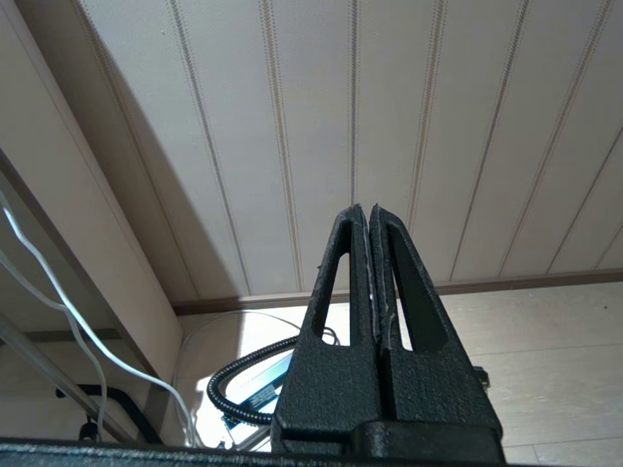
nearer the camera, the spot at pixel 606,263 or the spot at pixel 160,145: the spot at pixel 160,145
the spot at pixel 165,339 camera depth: 0.85 m
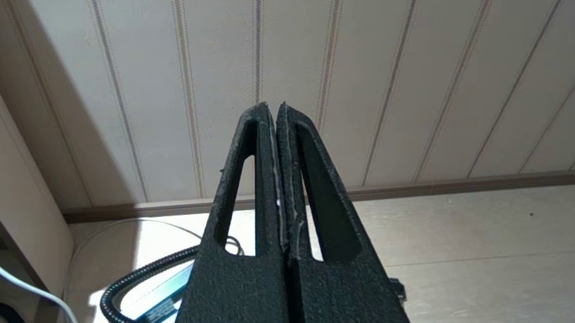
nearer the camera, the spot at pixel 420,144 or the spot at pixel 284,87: the spot at pixel 284,87
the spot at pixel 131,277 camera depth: 0.82 m
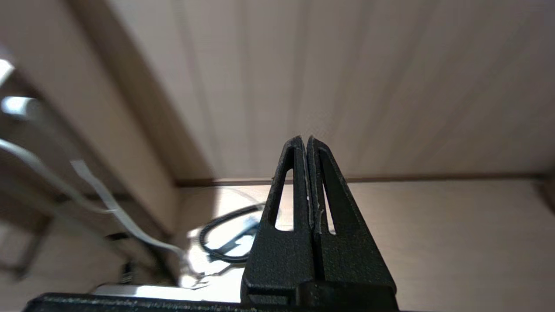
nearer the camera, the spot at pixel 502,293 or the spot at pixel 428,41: the spot at pixel 428,41
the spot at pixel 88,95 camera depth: 0.53 m
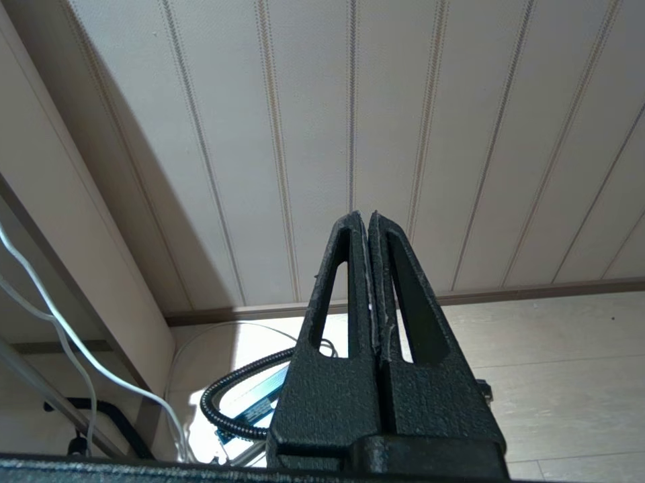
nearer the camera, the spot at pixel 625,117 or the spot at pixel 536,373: the spot at pixel 625,117
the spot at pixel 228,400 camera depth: 0.81 m
